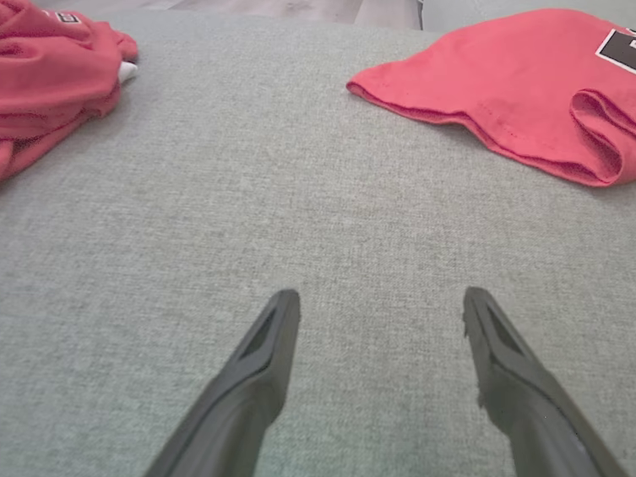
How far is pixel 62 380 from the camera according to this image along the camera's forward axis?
0.132 meters

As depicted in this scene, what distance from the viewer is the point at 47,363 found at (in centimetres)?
13.6

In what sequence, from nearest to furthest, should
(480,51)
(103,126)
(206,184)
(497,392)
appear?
1. (497,392)
2. (206,184)
3. (103,126)
4. (480,51)

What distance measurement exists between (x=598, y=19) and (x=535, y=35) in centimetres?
5.4

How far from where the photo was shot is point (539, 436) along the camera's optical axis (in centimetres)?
6.1

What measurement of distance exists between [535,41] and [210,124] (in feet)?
0.710

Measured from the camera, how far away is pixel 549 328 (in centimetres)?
13.3

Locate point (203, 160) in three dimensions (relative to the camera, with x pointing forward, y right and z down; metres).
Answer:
(0.201, -0.051, -0.035)

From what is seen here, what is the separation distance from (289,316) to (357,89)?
0.597ft

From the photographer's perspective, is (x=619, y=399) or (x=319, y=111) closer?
(x=619, y=399)

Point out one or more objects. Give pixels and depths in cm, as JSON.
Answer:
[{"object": "garment", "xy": [599, 106], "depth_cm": 20.2}]

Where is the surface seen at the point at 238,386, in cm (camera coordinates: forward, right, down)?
(7.6, -1.4, 2.7)

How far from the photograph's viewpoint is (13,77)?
194mm

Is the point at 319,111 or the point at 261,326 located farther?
the point at 319,111

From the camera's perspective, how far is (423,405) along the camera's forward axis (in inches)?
4.70

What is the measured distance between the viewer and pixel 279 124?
0.733 ft

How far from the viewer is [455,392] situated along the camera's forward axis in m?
0.121

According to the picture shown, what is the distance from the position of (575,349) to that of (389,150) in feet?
0.403
